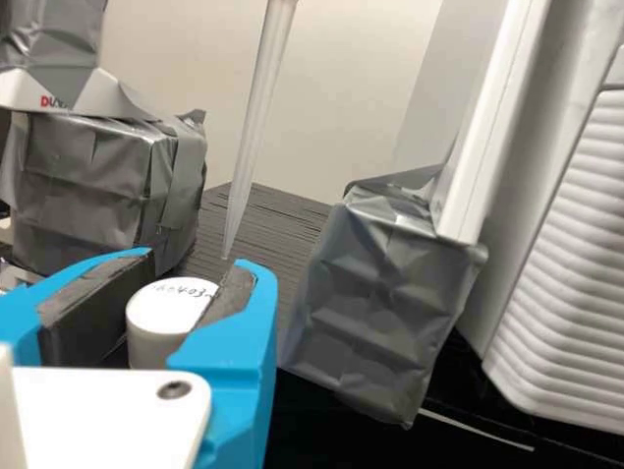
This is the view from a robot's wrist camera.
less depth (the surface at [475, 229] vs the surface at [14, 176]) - the surface at [475, 229]
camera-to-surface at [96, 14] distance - 28 cm
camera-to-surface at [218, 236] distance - 47 cm
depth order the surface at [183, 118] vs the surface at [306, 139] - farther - the surface at [306, 139]
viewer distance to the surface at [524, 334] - 22 cm
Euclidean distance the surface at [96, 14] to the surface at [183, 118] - 12 cm
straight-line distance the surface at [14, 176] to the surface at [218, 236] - 21 cm
